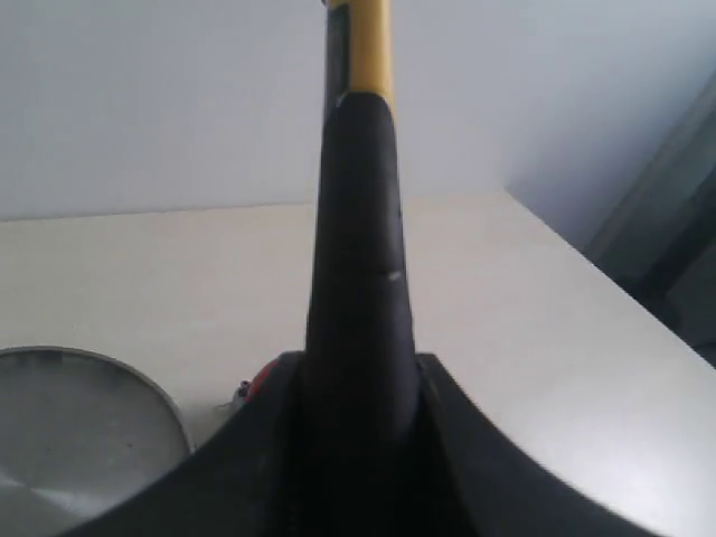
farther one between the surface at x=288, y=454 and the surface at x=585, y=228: surface at x=585, y=228
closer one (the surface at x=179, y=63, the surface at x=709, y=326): surface at x=179, y=63
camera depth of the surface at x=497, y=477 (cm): 7.2
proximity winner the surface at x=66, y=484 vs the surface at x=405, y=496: surface at x=405, y=496
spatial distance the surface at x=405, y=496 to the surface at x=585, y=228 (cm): 130.2
